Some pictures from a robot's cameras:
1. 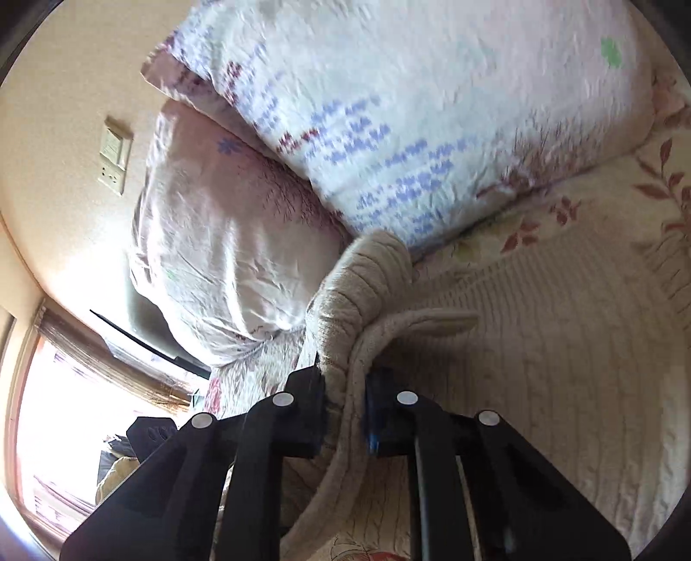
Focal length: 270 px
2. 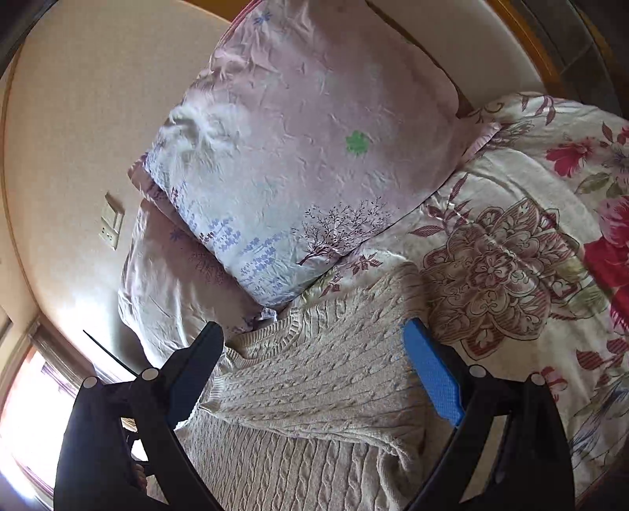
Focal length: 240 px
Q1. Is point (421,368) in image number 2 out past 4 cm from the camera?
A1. yes

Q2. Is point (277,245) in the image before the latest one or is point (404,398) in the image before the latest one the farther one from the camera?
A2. Looks like point (277,245) in the image before the latest one.

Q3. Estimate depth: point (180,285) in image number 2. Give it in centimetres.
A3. Estimated at 38.3 cm.

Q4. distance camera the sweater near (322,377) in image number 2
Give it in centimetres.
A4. Roughly 20.3 cm from the viewpoint.

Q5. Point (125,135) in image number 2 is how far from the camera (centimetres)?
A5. 36.0 cm from the camera.

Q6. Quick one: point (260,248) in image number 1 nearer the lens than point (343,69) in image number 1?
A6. no

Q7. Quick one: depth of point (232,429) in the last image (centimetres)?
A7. Close to 24.7 cm.

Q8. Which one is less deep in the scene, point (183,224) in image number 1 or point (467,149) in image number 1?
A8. Point (467,149) in image number 1, I think.

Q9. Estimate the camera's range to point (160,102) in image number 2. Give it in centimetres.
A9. Its depth is about 32.1 cm.

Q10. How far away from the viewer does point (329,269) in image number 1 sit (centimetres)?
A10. About 28.7 cm.

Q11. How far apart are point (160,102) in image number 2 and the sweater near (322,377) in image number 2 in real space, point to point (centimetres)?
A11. Best guess: 51.5 cm.

